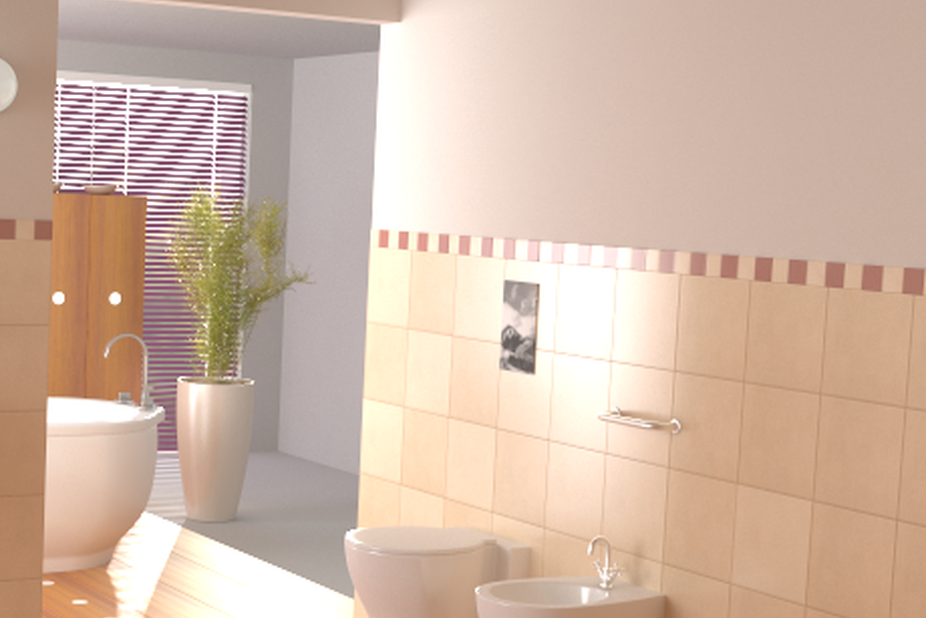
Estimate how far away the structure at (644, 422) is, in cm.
496.9
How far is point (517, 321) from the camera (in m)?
5.489
